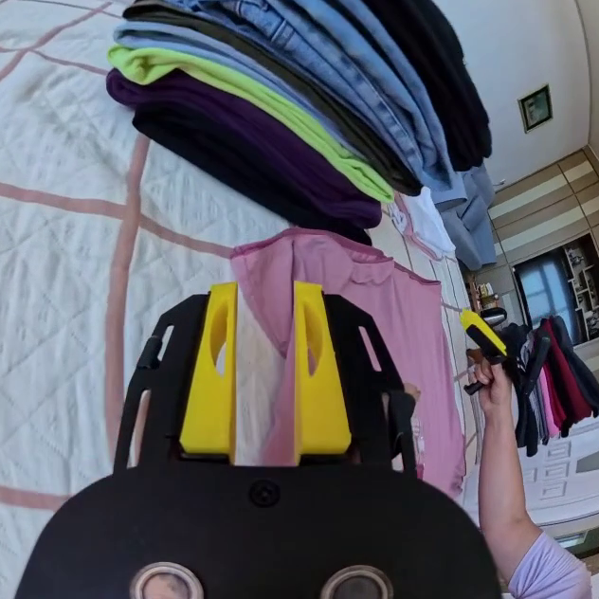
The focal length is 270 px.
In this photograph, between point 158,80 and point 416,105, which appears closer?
point 158,80

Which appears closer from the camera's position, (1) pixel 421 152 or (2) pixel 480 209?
(1) pixel 421 152

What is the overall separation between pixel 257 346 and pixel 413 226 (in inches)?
19.21

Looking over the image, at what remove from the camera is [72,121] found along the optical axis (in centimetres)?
13.6

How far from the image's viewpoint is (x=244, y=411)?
0.189 metres

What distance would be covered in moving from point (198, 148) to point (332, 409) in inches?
9.81

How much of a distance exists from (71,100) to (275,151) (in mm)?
209

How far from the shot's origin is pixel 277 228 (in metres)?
0.282

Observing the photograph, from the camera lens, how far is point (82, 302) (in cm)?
12.7

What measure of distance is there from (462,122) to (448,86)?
0.046m

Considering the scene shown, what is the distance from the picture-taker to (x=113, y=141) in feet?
0.533

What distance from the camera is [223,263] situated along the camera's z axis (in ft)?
0.710

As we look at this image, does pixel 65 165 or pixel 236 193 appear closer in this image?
pixel 65 165

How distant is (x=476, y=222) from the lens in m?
2.637

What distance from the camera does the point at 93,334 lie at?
0.128 metres

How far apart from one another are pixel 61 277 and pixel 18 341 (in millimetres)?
49

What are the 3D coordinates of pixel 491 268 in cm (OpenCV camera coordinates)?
(241.1, -35.2, 288.4)

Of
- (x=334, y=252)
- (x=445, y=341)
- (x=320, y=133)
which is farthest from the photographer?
(x=445, y=341)

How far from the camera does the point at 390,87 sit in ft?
0.623

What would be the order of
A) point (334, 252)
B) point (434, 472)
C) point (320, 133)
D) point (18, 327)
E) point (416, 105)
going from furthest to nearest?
point (434, 472) → point (334, 252) → point (320, 133) → point (416, 105) → point (18, 327)

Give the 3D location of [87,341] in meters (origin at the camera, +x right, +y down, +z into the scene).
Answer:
(-0.125, 0.027, 0.125)

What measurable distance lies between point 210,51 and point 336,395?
0.258 m

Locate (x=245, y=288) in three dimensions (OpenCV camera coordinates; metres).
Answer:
(-0.046, -0.009, 0.222)
